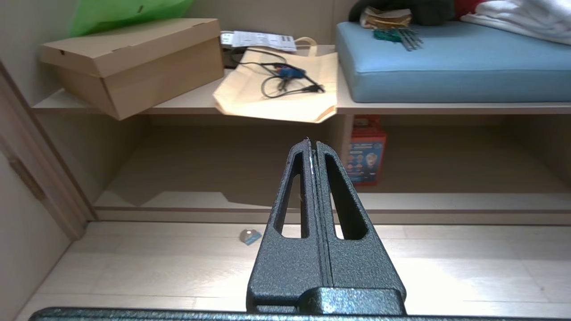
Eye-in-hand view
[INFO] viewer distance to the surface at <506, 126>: 123.6 cm
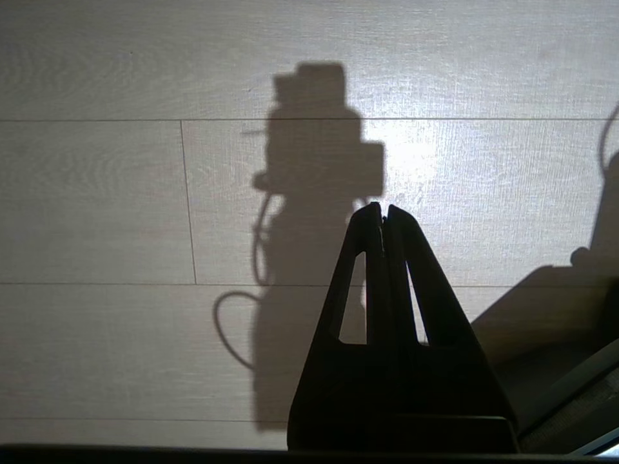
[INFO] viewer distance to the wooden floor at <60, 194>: 52.7 cm
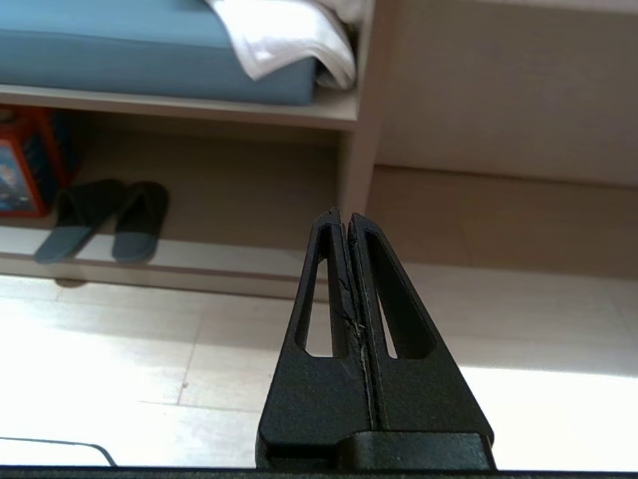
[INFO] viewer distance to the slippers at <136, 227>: 90.3 cm
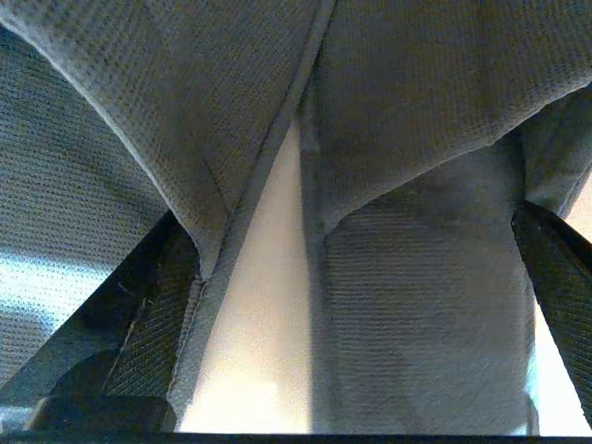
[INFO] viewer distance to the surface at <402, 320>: 12.7 cm
